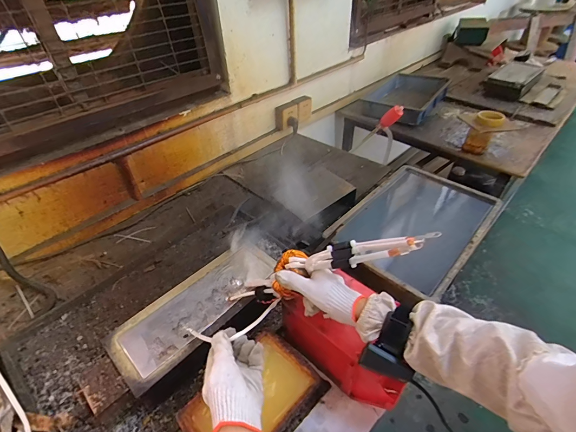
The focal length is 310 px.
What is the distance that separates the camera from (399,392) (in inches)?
18.91

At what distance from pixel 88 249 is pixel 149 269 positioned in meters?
0.22

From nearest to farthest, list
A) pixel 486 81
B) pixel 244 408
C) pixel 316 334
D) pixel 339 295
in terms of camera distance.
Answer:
pixel 244 408 < pixel 339 295 < pixel 316 334 < pixel 486 81

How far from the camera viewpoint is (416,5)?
5.812 feet

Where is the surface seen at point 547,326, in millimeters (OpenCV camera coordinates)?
(1372, 586, 1645)

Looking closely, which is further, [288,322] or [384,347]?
[288,322]

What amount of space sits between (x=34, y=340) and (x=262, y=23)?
3.481 ft

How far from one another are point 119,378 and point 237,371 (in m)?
0.25

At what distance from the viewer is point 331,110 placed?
4.980 ft

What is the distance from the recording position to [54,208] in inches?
32.44

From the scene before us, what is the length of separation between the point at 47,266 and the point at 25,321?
6.22 inches

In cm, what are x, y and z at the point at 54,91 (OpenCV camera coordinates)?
(-55.1, -29.4, 73.5)

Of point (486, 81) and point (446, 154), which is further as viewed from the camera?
point (486, 81)

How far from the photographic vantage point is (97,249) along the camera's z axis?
2.797ft

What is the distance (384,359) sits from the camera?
16.69 inches

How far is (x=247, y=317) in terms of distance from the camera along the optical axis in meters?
0.74

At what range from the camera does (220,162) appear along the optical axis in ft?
3.75

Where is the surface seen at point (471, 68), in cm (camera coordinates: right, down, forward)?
(118.2, -94.9, 199.8)

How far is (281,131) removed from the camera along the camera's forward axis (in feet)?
4.17

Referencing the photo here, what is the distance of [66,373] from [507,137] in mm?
1650

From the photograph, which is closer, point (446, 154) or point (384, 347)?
point (384, 347)

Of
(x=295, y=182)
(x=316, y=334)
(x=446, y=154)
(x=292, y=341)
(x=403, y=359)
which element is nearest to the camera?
(x=403, y=359)

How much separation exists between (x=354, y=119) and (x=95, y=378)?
144.3 centimetres
